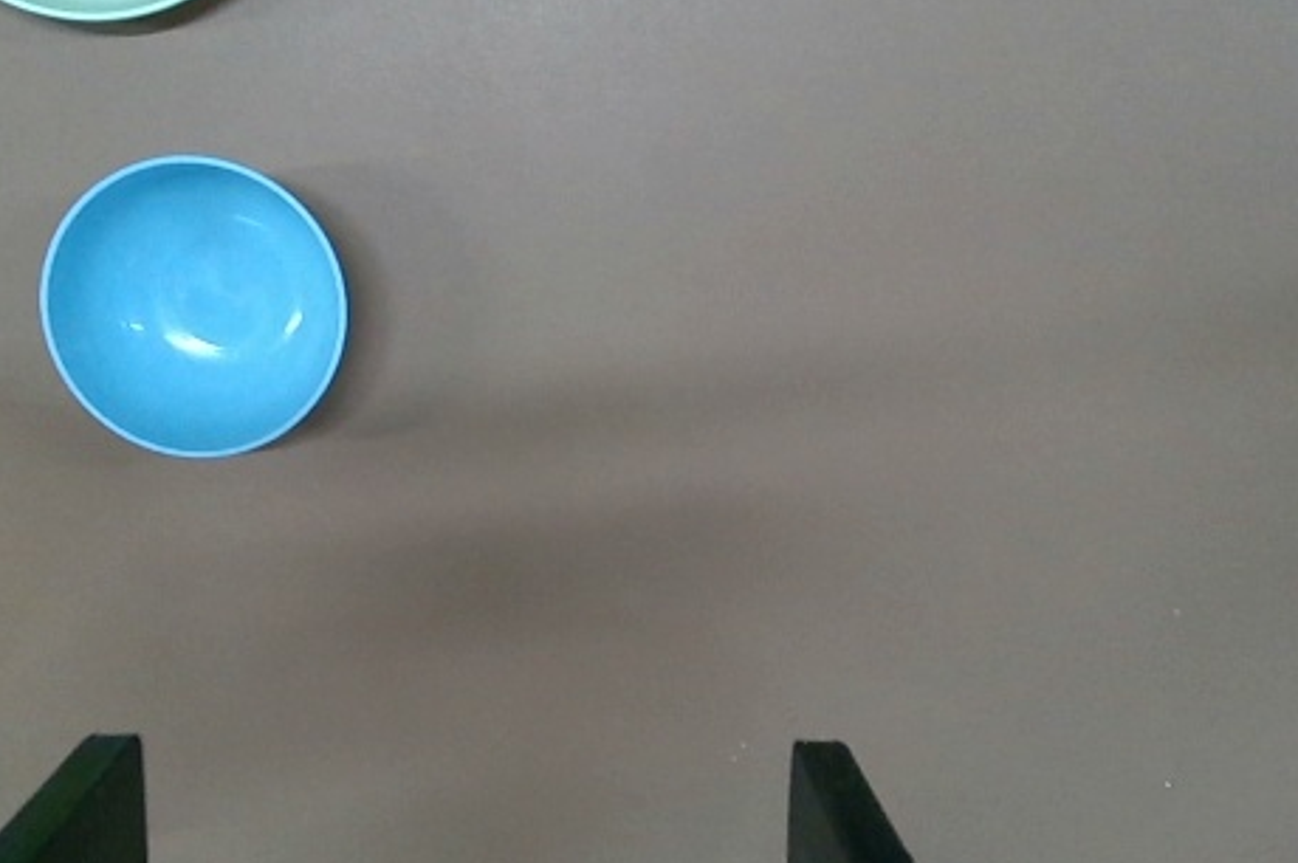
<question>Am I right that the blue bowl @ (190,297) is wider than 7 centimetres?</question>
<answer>yes</answer>
